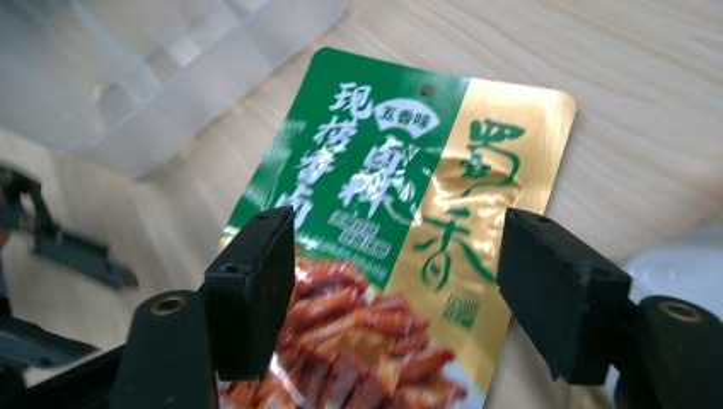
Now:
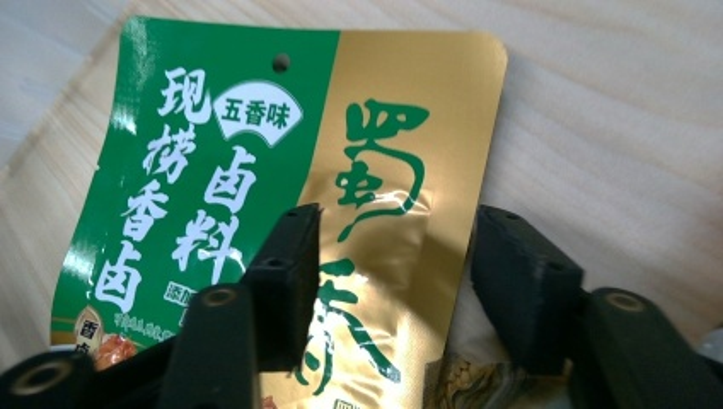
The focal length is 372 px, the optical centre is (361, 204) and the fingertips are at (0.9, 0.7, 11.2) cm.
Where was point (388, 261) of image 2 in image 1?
[492, 214]
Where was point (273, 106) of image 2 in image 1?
[419, 115]
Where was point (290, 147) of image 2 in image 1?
[428, 140]
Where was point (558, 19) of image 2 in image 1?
[604, 89]
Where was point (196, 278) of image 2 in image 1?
[356, 213]
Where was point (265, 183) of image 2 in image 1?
[409, 159]
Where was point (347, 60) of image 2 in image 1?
[474, 95]
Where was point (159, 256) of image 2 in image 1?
[327, 195]
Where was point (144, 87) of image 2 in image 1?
[321, 91]
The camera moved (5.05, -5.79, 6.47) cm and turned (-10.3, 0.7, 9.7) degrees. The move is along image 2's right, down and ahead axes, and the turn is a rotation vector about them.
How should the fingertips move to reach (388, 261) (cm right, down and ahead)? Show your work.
Same point in image 1: (492, 214)
Lens distortion: small
With the camera's turn undone = (492, 214) rotated by (10.3, -0.7, -9.7) degrees = (483, 125)
Parallax in y = 125 - 261 = -136 px
Pixels from centre = 125 - 204 = -79 px
Depth = (focal length * move down - pixels from centre * move ahead) / parallax = (372 * (-5.79) - (-79) * 6.47) / (-136) = (-2153.88 - (-511.13)) / (-136) = -1642.75 / (-136) = 12.1 cm
Right of the camera = (x - centre x) * depth / focal length = (388 - 361) * 12.1 / 372 = 0.9 cm
Down from the camera = (y - centre y) * depth / focal length = (261 - 204) * 12.1 / 372 = 1.9 cm
From the fingertips = (right, down, depth) - fingertips = (0.9, 1.9, 12.1) - (0.9, 0.7, 11.2) = (0.0, 1.2, 0.9) cm
Between the fingers? maybe
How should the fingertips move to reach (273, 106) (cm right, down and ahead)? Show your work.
Same point in image 1: (419, 115)
Lens distortion: small
With the camera's turn undone = (419, 115) rotated by (10.3, -0.7, -9.7) degrees = (395, 32)
Parallax in x = 395 - 273 = 122 px
Pixels from centre = 395 - 361 = 34 px
Depth = (focal length * move right - pixels from centre * move ahead) / parallax = (372 * 5.05 - 34 * 6.47) / 122 = (1878.6 - 219.98) / 122 = 1658.62 / 122 = 13.6 cm
Right of the camera = (x - centre x) * depth / focal length = (273 - 361) * 13.6 / 372 = -3.2 cm
Down from the camera = (y - centre y) * depth / focal length = (106 - 204) * 13.6 / 372 = -3.6 cm
From the fingertips = (right, down, depth) - fingertips = (-3.2, -3.6, 13.6) - (0.9, 0.7, 11.2) = (-4.1, -4.3, 2.4) cm
Between the fingers? no
